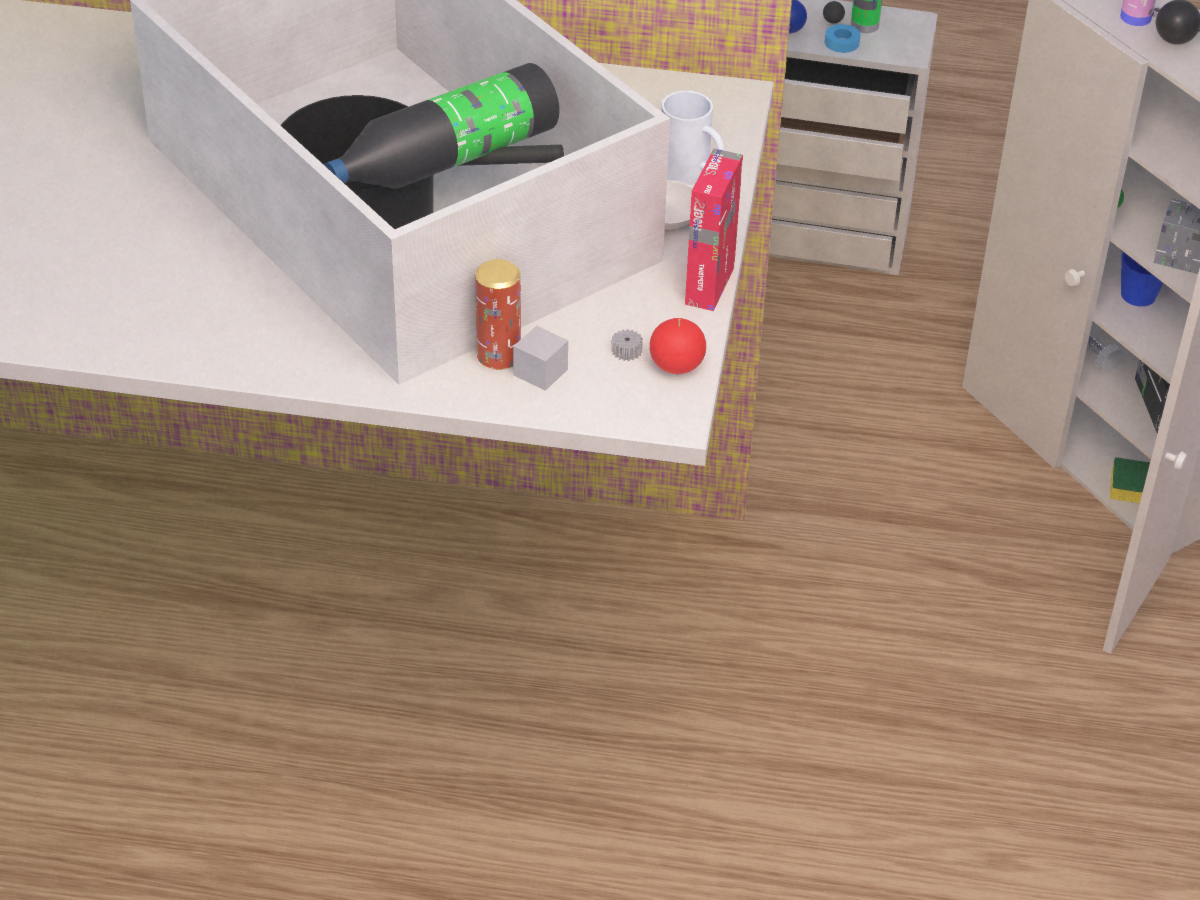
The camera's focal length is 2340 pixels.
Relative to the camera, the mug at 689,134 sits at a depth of 3.02 m.
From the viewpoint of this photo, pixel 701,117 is 3.01 m away.
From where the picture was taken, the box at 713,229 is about 2.80 m away.
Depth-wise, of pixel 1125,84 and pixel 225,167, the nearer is pixel 225,167.
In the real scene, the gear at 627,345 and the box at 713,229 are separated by 0.17 m, point to point.
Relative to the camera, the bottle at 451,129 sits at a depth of 2.84 m.
